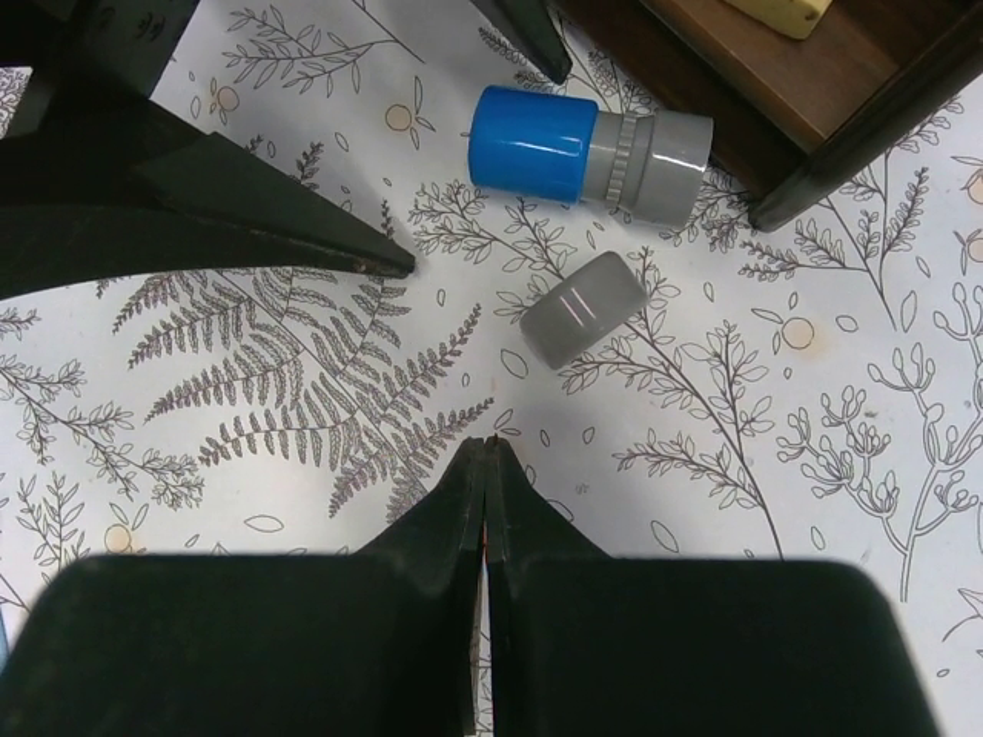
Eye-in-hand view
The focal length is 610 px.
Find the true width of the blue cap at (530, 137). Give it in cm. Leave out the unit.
3.1

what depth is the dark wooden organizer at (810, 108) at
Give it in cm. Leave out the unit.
13.0

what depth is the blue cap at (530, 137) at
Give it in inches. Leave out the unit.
6.0

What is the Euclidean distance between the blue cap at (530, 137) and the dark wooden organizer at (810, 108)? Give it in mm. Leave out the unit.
64

